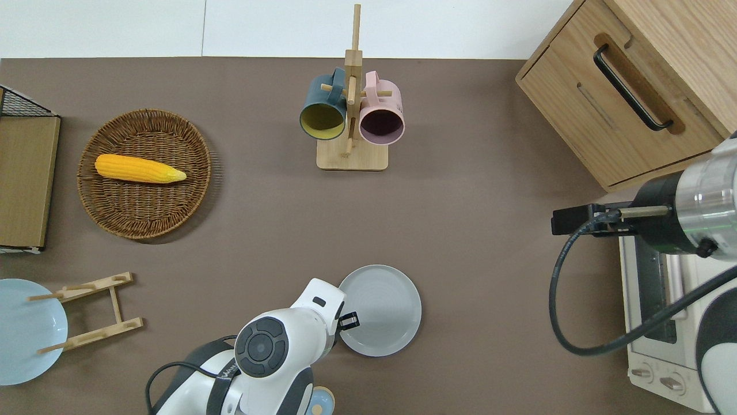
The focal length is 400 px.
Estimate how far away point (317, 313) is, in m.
0.618
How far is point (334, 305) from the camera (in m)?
0.630
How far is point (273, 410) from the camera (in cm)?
50.0
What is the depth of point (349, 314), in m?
0.745
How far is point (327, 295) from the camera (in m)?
0.637
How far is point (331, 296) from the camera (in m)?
0.636
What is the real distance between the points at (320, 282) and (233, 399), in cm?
20.8
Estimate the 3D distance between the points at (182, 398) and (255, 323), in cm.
13.7
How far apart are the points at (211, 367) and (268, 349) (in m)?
0.111
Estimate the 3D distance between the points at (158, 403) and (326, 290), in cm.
26.5
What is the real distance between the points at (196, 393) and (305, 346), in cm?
15.4
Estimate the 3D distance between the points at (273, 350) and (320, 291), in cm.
16.7
